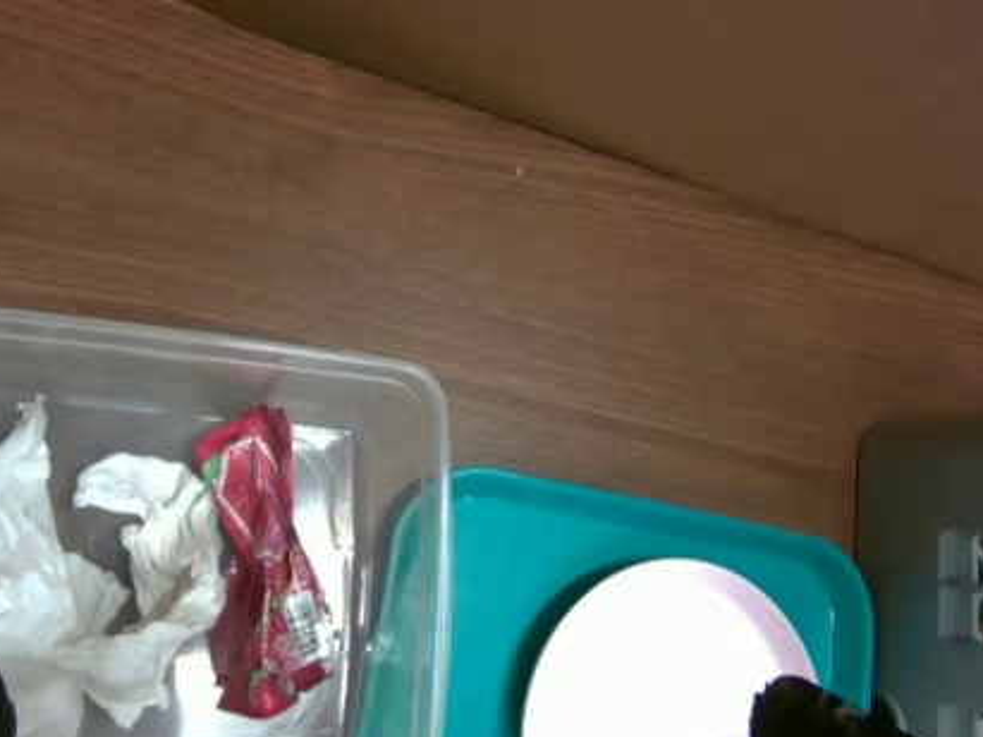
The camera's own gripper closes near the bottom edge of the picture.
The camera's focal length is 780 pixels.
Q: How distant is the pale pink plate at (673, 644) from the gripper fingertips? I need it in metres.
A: About 0.380 metres.
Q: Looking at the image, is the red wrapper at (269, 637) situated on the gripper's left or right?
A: Left.
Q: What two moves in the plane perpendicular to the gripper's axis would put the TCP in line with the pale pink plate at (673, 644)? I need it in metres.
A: Right: 0.159 metres and down: 0.223 metres.
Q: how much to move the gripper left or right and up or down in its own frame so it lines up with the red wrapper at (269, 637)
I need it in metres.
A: Left: 0.052 metres and down: 0.160 metres.
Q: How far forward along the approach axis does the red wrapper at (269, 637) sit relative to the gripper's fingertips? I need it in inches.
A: About 7.8 inches.
